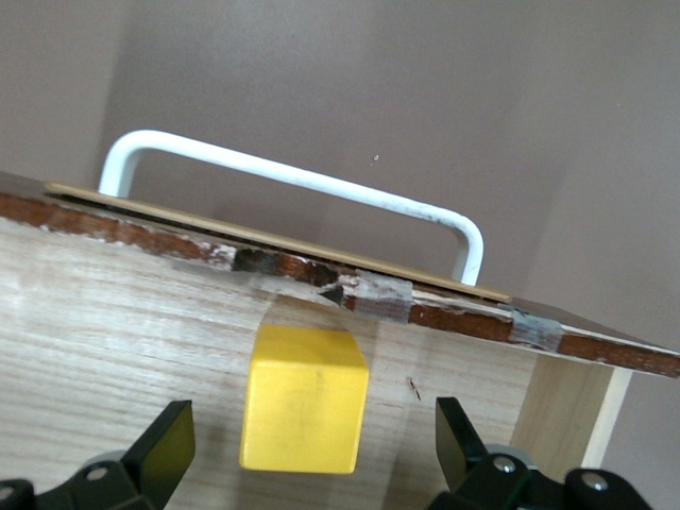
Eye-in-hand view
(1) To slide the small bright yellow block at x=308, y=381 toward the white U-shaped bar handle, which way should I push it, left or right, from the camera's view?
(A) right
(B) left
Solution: B
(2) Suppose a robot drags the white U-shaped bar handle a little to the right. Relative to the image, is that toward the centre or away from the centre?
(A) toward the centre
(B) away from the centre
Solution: A
